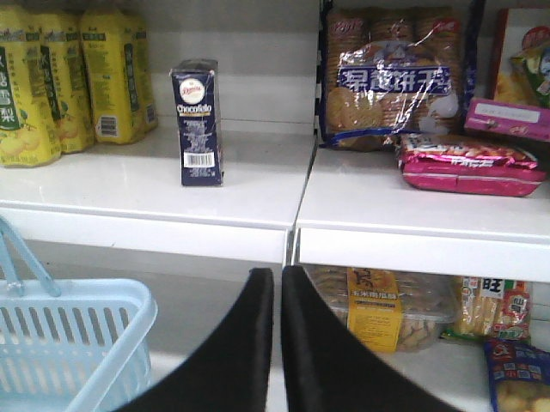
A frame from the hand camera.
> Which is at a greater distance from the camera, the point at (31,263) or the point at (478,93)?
point at (478,93)
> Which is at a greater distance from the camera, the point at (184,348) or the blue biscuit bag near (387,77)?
point at (184,348)
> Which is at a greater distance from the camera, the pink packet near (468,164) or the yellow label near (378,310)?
yellow label
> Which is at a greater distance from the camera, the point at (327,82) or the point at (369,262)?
point at (327,82)
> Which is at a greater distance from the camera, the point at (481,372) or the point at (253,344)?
point at (481,372)
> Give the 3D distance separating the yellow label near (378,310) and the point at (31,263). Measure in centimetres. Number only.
42.9
